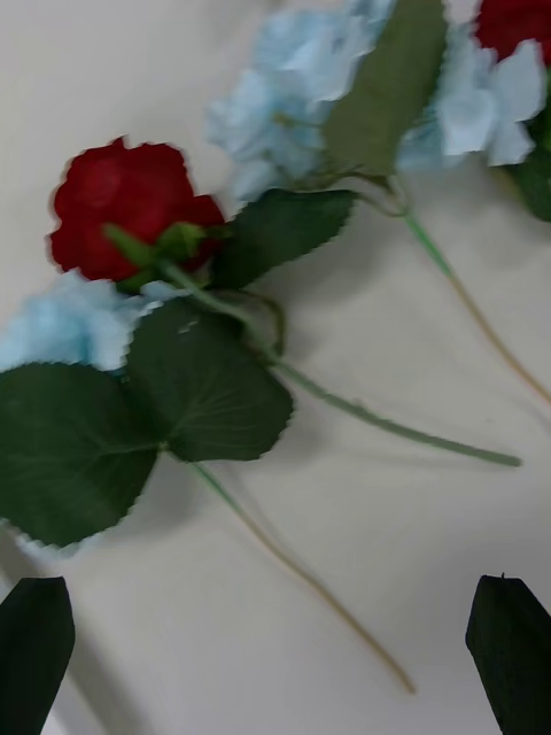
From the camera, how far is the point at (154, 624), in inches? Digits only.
10.9
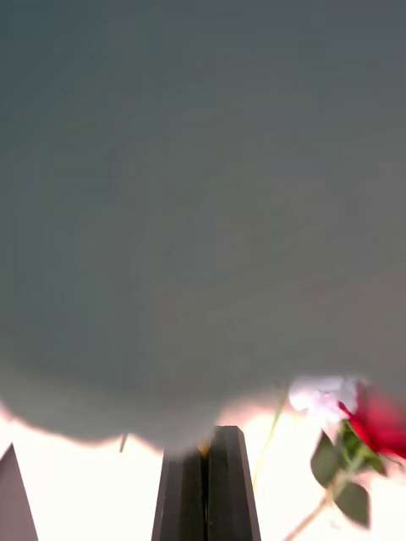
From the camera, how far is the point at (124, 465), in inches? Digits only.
22.3
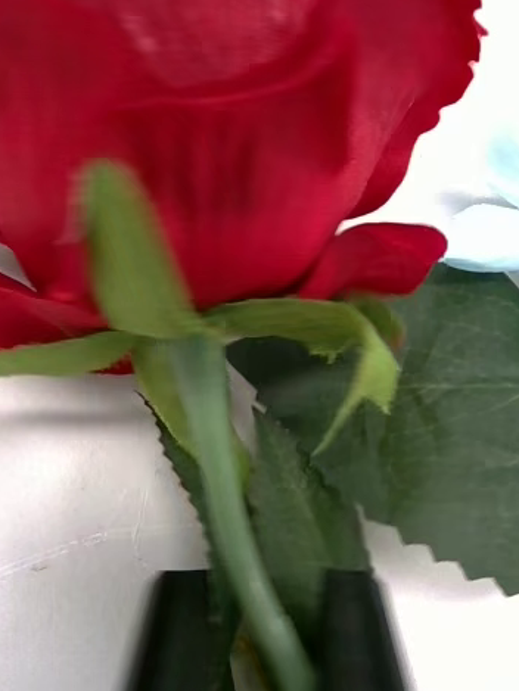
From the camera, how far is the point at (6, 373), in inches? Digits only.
4.1
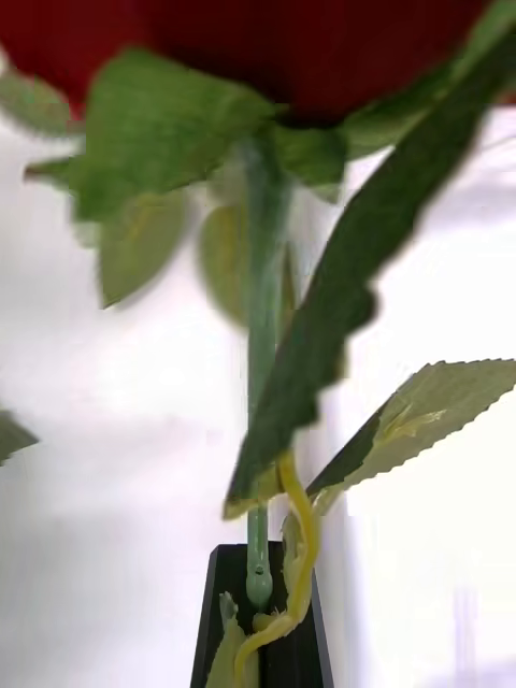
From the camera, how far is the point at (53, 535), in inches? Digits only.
7.4
